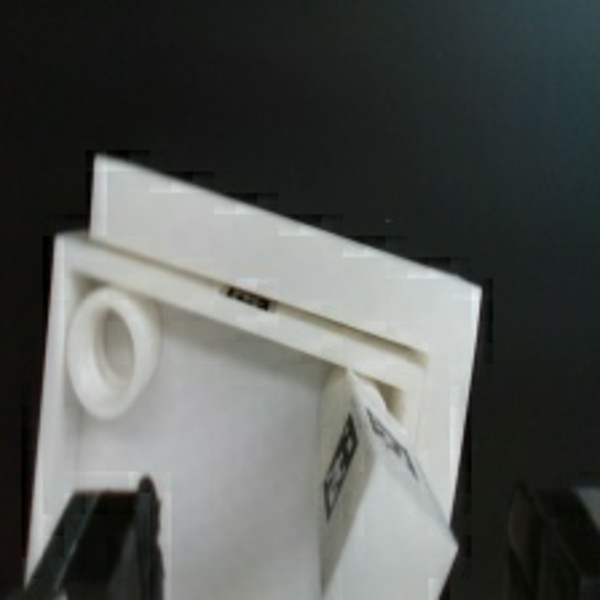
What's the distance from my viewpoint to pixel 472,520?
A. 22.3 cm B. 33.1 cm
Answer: A. 22.3 cm
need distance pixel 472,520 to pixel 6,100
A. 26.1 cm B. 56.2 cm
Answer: A. 26.1 cm
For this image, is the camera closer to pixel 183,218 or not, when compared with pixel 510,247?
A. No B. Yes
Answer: B. Yes
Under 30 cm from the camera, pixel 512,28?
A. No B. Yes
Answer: B. Yes
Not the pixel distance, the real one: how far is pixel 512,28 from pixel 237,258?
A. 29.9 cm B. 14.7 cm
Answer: B. 14.7 cm
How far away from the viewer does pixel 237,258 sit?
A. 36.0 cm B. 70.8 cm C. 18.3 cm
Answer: C. 18.3 cm
